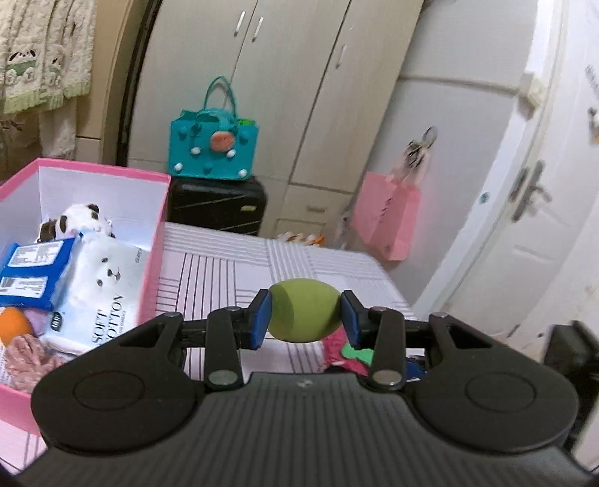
Query: Along the viewing direction, how far away is pixel x=106, y=288?
Result: 21.4 centimeters
Query: Which would the camera see as farther away: pixel x=66, y=235 or pixel x=166, y=140?
Result: Pixel x=166, y=140
Query: does the camera sit more than 50 centimeters from pixel x=379, y=235
Reply YES or NO.
Result: YES
